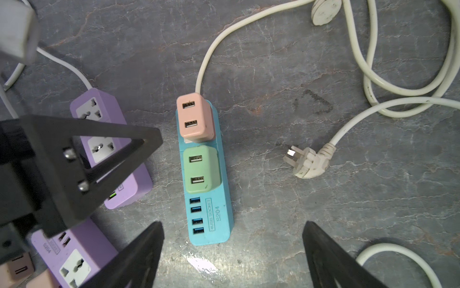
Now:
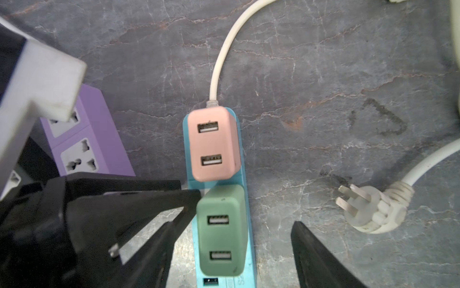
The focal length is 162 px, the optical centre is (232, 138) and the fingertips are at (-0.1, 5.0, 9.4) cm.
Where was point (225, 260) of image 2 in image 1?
[200, 182]
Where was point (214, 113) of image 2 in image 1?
[192, 96]
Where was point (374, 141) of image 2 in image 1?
[312, 118]
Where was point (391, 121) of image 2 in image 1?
[322, 104]
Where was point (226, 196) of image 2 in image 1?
[200, 145]
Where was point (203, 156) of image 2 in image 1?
[186, 122]
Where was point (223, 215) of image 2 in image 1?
[199, 156]
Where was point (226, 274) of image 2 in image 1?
[201, 190]
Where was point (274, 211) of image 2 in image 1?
[245, 174]
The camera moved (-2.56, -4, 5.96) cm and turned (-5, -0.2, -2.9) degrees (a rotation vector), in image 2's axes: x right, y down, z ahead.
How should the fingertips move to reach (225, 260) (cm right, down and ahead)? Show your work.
Same point in image 1: (200, 182)
Lens distortion: small
Without the rotation = (200, 182) rotated by (5, 0.2, 2.9) degrees = (199, 166)
Shift in y = 166 - 260 = -94 px
Pixels from centre = 166 - 138 = 28 px
Depth = (focal length × move down - pixels from centre × move ahead) / shift = (162 × (-4) - 28 × 5.96) / (-94) = (-648 - 166.88) / (-94) = -814.88 / (-94) = 8.7 cm
Right of the camera ≈ -0.4 cm
Down from the camera ≈ 6.1 cm
From the fingertips = (right, down, depth) - fingertips = (-0.4, 6.1, 8.7) - (-0.1, 5.0, 9.4) = (-0.3, 1.1, -0.7) cm
If I closed now, would that point be between the fingertips? yes
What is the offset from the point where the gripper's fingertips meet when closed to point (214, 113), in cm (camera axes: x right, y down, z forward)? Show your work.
Same point in image 1: (192, 96)
Lens distortion: small
Without the rotation = (192, 96) rotated by (5, 0.2, 2.9) degrees = (194, 79)
Shift in y = 79 - 113 = -34 px
Pixels from centre = 79 - 138 = -59 px
Depth = (focal length × move down - pixels from centre × move ahead) / shift = (162 × (-4) - (-59) × 5.96) / (-34) = (-648 - (-351.64)) / (-34) = -296.36 / (-34) = 8.7 cm
Right of the camera = (x - centre x) × depth / focal length = (214 - 232) × 8.7 / 162 = -1.0 cm
Down from the camera = (y - centre y) × depth / focal length = (113 - 138) × 8.7 / 162 = -1.3 cm
From the fingertips = (right, down, depth) - fingertips = (-1.0, -1.3, 8.7) - (-0.1, 5.0, 9.4) = (-0.9, -6.3, -0.7) cm
If I closed now, would that point be between the fingertips? no
